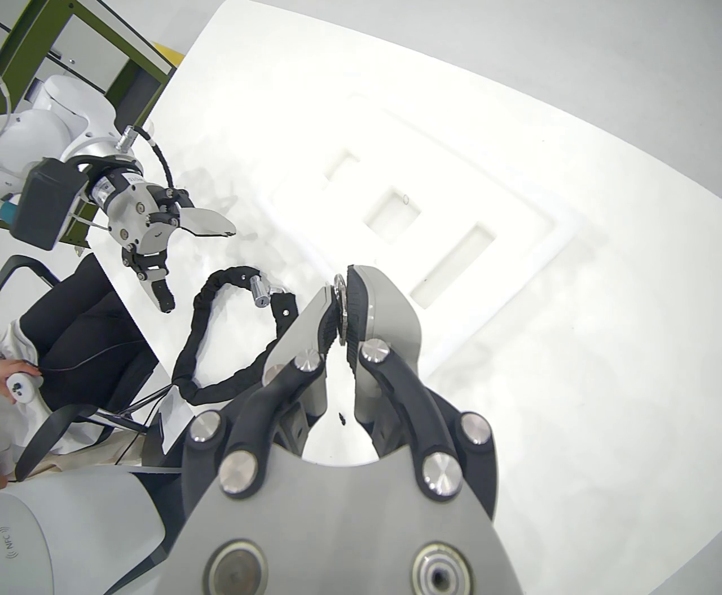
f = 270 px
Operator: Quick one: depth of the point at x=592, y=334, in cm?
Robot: about 23.9 cm
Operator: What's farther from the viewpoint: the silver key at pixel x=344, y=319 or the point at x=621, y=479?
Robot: the point at x=621, y=479
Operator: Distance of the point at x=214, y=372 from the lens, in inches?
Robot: about 16.1 in
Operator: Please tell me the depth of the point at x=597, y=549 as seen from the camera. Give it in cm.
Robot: about 21.6 cm
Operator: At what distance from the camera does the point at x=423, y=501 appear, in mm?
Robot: about 54 mm
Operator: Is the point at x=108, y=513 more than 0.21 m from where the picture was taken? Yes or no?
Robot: yes
